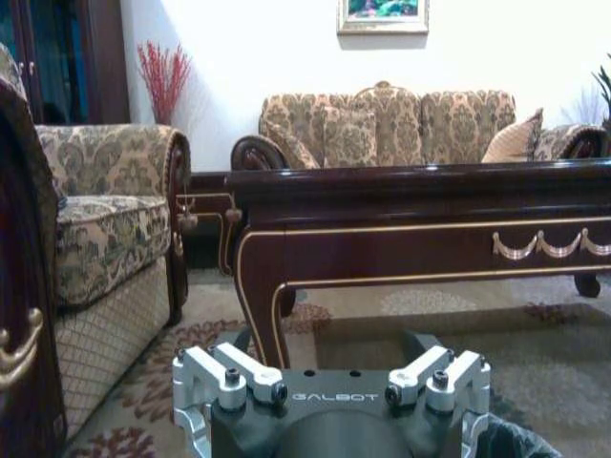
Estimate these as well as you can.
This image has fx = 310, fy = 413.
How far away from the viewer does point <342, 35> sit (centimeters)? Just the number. 257
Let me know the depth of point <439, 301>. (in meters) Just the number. 1.50
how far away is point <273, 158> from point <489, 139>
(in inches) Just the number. 66
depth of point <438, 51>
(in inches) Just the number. 102
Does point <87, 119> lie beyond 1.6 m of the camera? yep
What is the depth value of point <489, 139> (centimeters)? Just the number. 233
